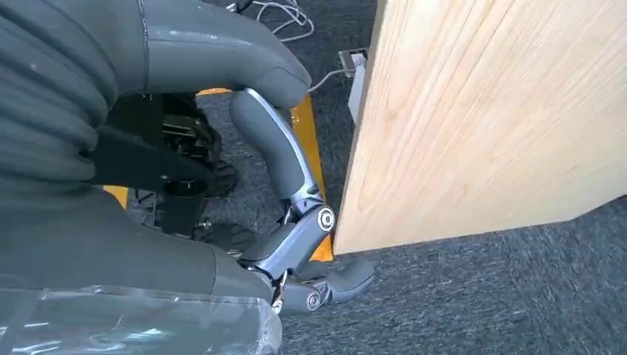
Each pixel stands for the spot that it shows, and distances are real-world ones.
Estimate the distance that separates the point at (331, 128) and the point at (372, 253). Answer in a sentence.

The estimated distance from the point at (372, 253) to the point at (331, 128) is 37.1 cm.

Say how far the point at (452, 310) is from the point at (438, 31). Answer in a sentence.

The distance from the point at (452, 310) to the point at (438, 31) is 63.2 cm.

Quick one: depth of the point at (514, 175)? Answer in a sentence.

The estimated depth of the point at (514, 175) from the camera is 48.1 cm.

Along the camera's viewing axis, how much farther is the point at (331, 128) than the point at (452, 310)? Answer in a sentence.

With the point at (452, 310) set to zero depth, the point at (331, 128) sits at 23.1 cm.

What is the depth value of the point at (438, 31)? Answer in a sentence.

The z-distance from the camera to the point at (438, 31) is 22.5 cm.

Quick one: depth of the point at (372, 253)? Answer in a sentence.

The camera is separated from the point at (372, 253) by 73.7 cm.

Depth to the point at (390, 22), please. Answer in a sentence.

Relative to the camera, the point at (390, 22) sits at a depth of 21.2 cm.

